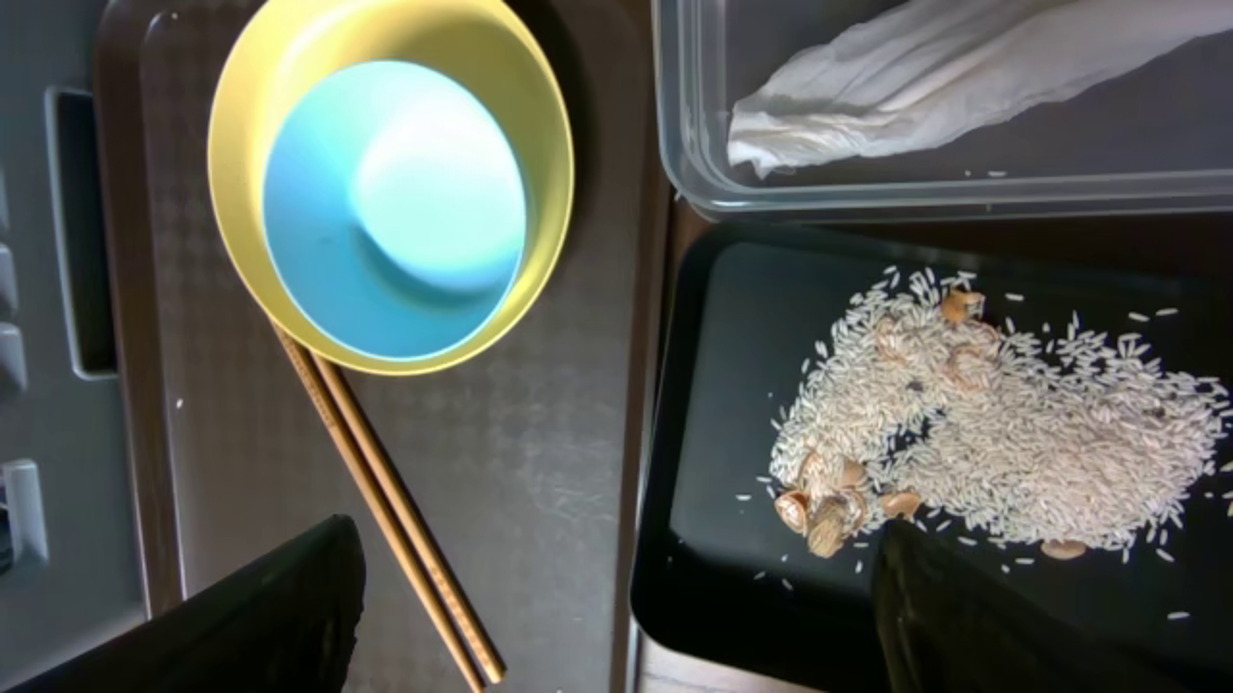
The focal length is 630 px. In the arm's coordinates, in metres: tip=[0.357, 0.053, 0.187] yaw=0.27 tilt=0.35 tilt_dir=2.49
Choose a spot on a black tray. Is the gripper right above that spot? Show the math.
Black tray: pixel (773, 278)
Spot straight below the gripper: (705, 357)
Error right in the image ≈ 0.028 m
Error up in the image ≈ 0.036 m
Image right, in the arm's axes = (cos(yaw), sin(yaw)) = (cos(0.27), sin(0.27)) = (0.964, 0.267)
Image up, in the arm's axes = (-sin(yaw), cos(yaw)) = (-0.267, 0.964)
Move = error right · image right + error up · image up = 0.028 · (0.964, 0.267) + 0.036 · (-0.267, 0.964) = (0.017, 0.042) m
New position = tip + move = (0.357, 0.053) + (0.017, 0.042) = (0.374, 0.095) m
Length of the move = √(0.017² + 0.042²) = 0.045 m
Lined up (within 0.02 m)? 0.045 ≥ 0.02, so no
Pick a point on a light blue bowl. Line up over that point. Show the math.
Light blue bowl: pixel (395, 199)
Spot straight below the gripper: (705, 357)
Error right in the image ≈ -0.150 m
Error up in the image ≈ 0.072 m
Image right, in the arm's axes = (cos(yaw), sin(yaw)) = (cos(0.27), sin(0.27)) = (0.964, 0.267)
Image up, in the arm's axes = (-sin(yaw), cos(yaw)) = (-0.267, 0.964)
Move = error right · image right + error up · image up = -0.150 · (0.964, 0.267) + 0.072 · (-0.267, 0.964) = (-0.164, 0.029) m
New position = tip + move = (0.357, 0.053) + (-0.164, 0.029) = (0.193, 0.082) m
Length of the move = √((-0.164)² + 0.029²) = 0.167 m
Lined up already (within 0.02 m)? 0.167 ≥ 0.02, so no
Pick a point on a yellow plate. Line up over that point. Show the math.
Yellow plate: pixel (305, 37)
Spot straight below the gripper: (705, 357)
Error right in the image ≈ -0.187 m
Error up in the image ≈ 0.145 m
Image right, in the arm's axes = (cos(yaw), sin(yaw)) = (cos(0.27), sin(0.27)) = (0.964, 0.267)
Image up, in the arm's axes = (-sin(yaw), cos(yaw)) = (-0.267, 0.964)
Move = error right · image right + error up · image up = -0.187 · (0.964, 0.267) + 0.145 · (-0.267, 0.964) = (-0.219, 0.090) m
New position = tip + move = (0.357, 0.053) + (-0.219, 0.090) = (0.138, 0.143) m
Length of the move = √((-0.219)² + 0.090²) = 0.237 m
Lined up already (within 0.02 m)? 0.237 ≥ 0.02, so no
